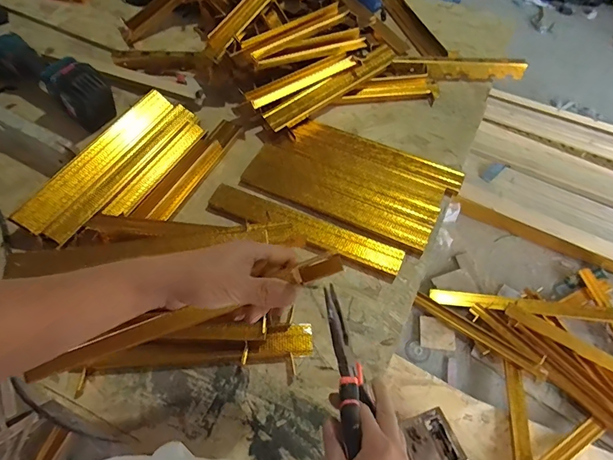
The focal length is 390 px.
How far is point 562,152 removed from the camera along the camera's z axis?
73.80 inches

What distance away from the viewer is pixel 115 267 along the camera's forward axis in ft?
1.097

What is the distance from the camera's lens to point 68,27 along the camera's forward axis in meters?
1.064

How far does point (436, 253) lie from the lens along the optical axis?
1567mm

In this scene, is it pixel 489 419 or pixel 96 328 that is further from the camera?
pixel 489 419

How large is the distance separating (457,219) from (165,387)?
1.415 metres

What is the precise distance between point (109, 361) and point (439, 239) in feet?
4.423

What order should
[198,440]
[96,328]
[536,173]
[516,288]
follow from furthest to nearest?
1. [536,173]
2. [516,288]
3. [198,440]
4. [96,328]

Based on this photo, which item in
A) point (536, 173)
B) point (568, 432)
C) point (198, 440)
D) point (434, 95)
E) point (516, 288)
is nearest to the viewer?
point (198, 440)

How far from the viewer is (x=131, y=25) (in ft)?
3.065

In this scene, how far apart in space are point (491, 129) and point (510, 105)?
0.199 metres

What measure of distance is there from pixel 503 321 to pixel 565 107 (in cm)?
129.7

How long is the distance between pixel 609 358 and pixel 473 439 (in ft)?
1.913

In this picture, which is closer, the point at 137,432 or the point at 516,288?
the point at 137,432

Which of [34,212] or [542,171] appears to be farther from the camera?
[542,171]

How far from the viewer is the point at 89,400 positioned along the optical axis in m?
0.553

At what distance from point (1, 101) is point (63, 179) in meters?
0.355

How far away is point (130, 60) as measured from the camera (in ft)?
2.920

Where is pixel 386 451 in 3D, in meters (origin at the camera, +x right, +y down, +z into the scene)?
(0.066, 0.184, 0.326)

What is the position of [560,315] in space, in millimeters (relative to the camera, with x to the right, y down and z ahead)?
(923, 312, 1425)

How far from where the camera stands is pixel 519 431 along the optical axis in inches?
48.04

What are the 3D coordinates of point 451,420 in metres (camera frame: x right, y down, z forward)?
(0.451, 0.592, 1.221)

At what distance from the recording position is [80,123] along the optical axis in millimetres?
793
